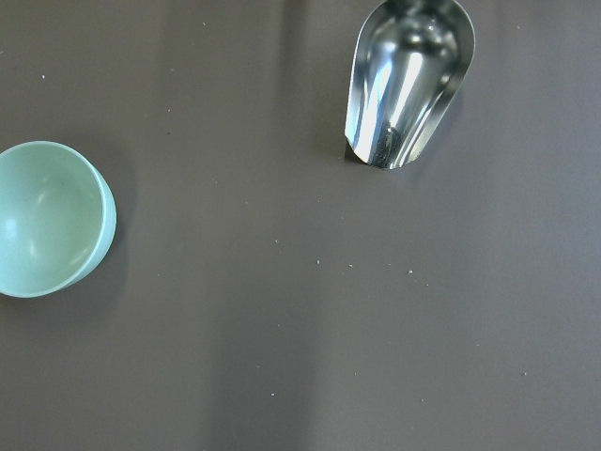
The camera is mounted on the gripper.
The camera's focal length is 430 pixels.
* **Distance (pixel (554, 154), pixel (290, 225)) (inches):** 9
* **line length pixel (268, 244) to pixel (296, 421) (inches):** 6
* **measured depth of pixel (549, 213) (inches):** 15
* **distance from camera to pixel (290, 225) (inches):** 16
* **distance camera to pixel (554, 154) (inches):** 15
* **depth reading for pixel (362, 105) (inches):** 15
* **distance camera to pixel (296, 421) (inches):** 15
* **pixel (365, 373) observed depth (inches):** 15
